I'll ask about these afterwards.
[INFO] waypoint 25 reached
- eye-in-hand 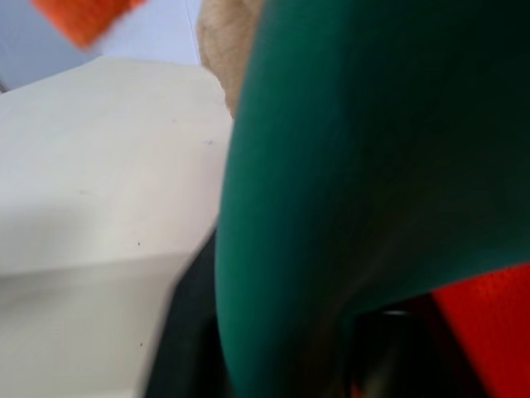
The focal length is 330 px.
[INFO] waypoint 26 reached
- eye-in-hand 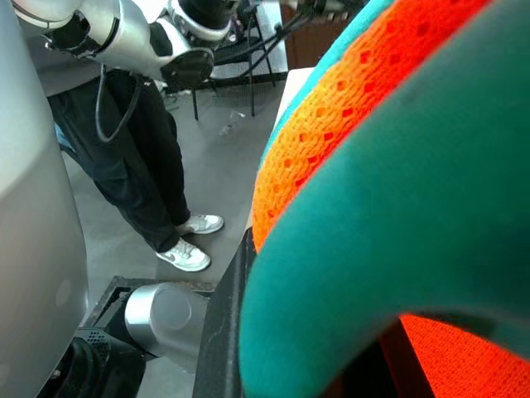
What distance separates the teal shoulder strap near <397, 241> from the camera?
5.3 cm

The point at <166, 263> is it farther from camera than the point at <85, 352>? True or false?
true

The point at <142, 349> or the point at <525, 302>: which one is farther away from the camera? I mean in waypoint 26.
the point at <142, 349>

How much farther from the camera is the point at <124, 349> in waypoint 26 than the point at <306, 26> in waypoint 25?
28.6 cm

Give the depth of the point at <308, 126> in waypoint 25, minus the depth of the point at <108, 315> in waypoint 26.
-32.6 cm

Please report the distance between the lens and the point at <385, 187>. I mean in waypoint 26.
5.1 cm

